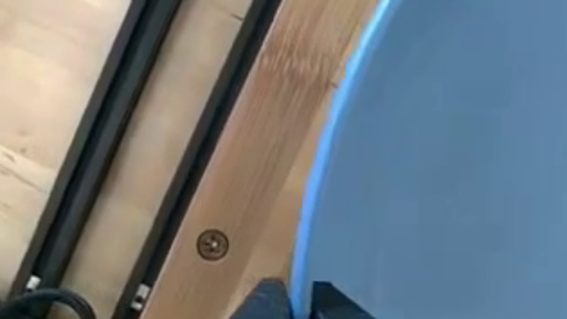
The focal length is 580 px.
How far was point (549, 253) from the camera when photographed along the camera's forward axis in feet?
0.47

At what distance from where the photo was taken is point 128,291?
0.30 meters

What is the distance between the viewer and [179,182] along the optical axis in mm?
308

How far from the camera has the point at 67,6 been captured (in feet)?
1.04

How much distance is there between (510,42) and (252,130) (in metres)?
0.07

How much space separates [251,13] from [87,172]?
0.398 ft

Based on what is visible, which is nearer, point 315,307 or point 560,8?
point 315,307

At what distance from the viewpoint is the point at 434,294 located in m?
0.13

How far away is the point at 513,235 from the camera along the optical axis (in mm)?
140

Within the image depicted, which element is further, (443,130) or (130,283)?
(130,283)

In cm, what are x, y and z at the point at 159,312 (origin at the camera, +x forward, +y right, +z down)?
(15.6, -3.4, 4.2)

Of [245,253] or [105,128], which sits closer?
[245,253]

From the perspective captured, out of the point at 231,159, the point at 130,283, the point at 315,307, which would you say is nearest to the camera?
the point at 315,307

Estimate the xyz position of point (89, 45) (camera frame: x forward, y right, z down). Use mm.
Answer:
(317, -106, -61)

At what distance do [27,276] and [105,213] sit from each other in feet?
0.18

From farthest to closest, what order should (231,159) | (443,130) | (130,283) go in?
(130,283) > (231,159) > (443,130)

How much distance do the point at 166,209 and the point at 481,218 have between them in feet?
0.67

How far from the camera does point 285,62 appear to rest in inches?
6.12

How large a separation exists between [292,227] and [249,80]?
0.04m

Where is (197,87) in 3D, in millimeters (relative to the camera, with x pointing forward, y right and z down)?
(318, -47, -39)

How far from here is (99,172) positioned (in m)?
0.31

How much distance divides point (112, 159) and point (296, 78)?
0.19 m

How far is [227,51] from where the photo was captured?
317mm
